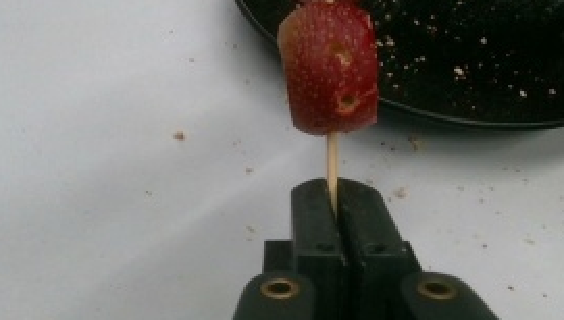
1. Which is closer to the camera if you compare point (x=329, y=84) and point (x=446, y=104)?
Point (x=329, y=84)
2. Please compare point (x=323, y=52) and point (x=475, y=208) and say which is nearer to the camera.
Point (x=323, y=52)
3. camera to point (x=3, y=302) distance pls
~5in
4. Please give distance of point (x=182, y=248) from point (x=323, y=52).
~4in
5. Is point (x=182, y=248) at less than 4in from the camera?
No
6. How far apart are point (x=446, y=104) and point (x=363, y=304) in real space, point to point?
~5in
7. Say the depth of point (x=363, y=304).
~3in
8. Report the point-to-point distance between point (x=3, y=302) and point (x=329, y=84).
~5in
